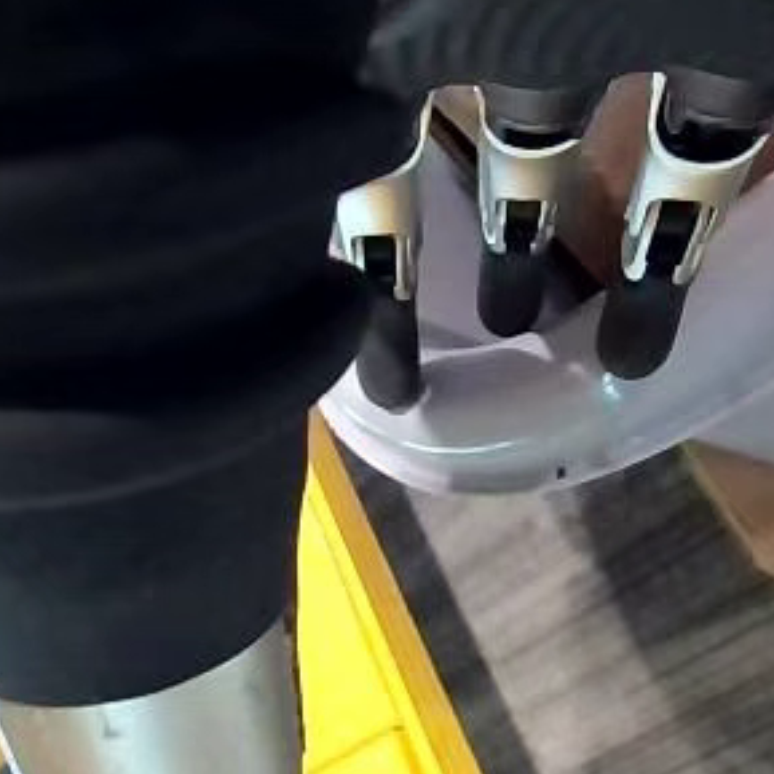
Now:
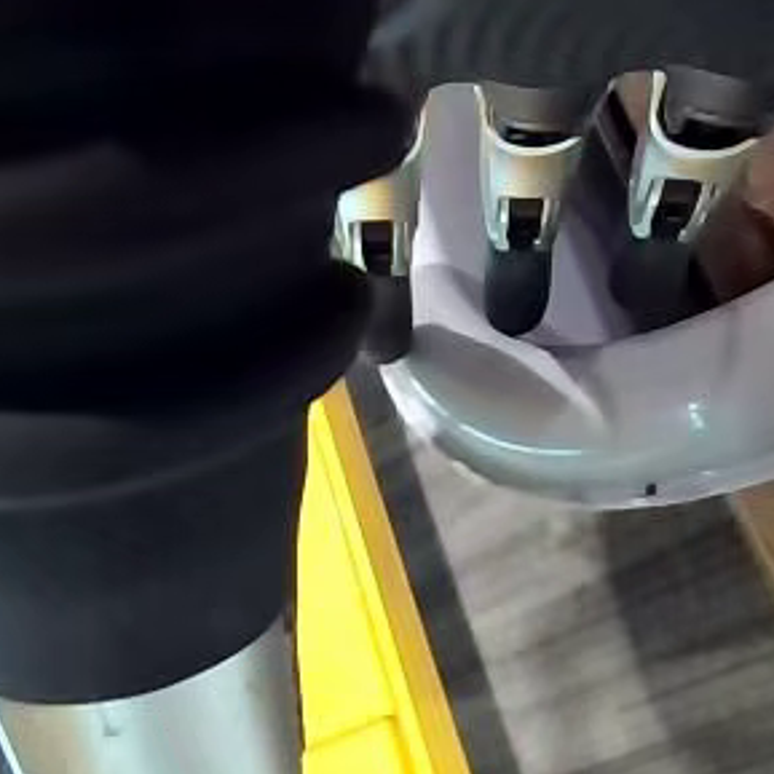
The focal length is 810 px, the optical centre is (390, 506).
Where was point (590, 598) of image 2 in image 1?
[584, 587]
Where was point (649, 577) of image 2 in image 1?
[638, 560]
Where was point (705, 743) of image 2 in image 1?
[712, 716]
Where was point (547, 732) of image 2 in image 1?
[558, 724]
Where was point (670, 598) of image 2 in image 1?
[660, 578]
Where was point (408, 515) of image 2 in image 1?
[396, 528]
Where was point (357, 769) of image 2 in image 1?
out of view
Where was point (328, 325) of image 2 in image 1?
on the gripper
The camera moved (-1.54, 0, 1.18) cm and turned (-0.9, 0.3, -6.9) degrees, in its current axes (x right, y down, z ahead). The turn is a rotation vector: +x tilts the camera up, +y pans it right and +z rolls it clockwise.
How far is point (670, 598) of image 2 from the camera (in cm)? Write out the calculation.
Match in image 1: (660, 578)
Lens distortion: small
Without the rotation = (660, 578) rotated by (0.9, -0.3, 6.9) degrees = (645, 597)
Parallax in x = 645 - 670 = -25 px
Pixels from centre = 645 - 390 = 255 px
Depth = (focal length × move right - pixels from centre × move ahead) / parallax = (810 × (-1.54) - 255 × 1.18) / (-25) = (-1247.4 - 300.9) / (-25) = -1548.3 / (-25) = 61.9 cm
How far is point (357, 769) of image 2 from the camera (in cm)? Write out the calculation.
Match in image 1: out of view, so can't triangulate
Depth ≈ 49.0 cm
